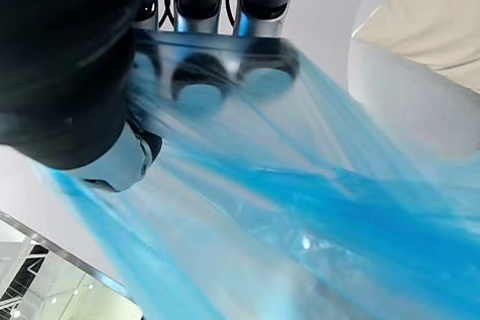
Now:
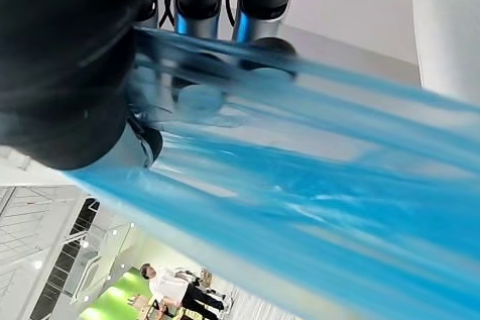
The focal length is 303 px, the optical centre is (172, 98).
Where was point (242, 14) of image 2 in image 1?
on the gripper
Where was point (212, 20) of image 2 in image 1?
on the gripper
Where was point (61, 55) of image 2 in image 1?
on the gripper
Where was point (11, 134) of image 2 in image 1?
on the gripper
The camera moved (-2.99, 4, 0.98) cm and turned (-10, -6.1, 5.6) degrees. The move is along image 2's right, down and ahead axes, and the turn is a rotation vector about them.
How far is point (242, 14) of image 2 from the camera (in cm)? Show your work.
In image 1: it moves with the camera, so can't triangulate
Depth by eye ≈ 11.5 cm
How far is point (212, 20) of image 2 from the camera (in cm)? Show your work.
In image 1: it moves with the camera, so can't triangulate
Depth by eye ≈ 12.0 cm
